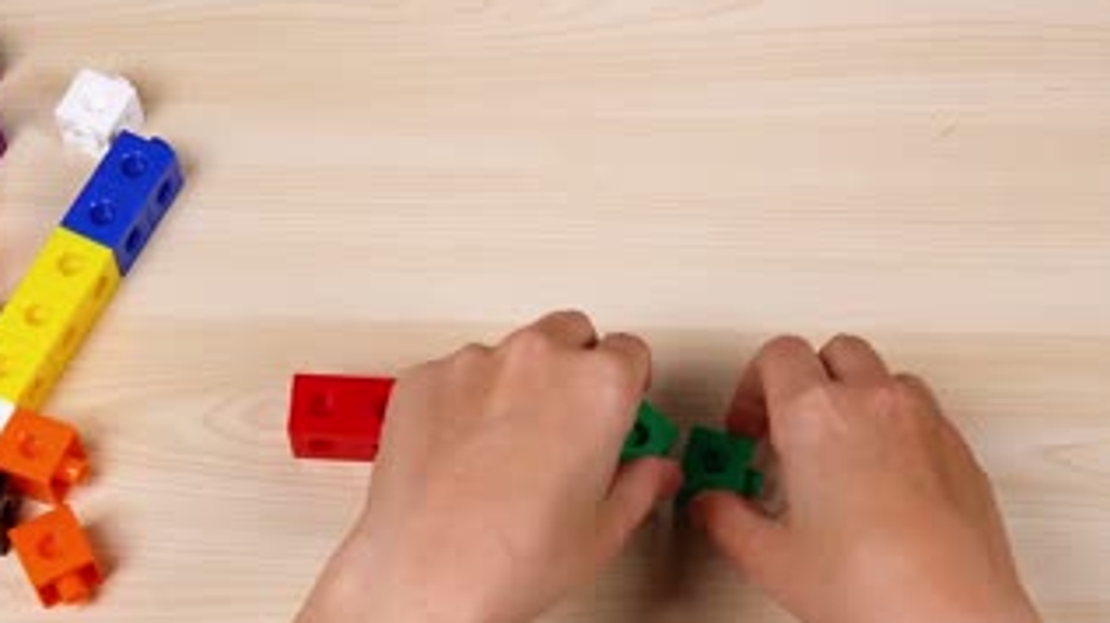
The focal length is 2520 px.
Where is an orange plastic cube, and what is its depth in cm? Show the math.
Position in the image: (57, 558)
Opposite edges: (36, 519), (82, 600)
Size in pixels = √((82 − 36)² + (600 − 519)²) = 93 px
Real size ≈ 2.7 cm
Distance from the camera = focal length × real size ÷ size in pixels = 2520 × 2.7 ÷ 93 = 73.2 cm
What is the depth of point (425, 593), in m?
0.687
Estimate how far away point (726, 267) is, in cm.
79.9
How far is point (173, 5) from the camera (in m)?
0.842
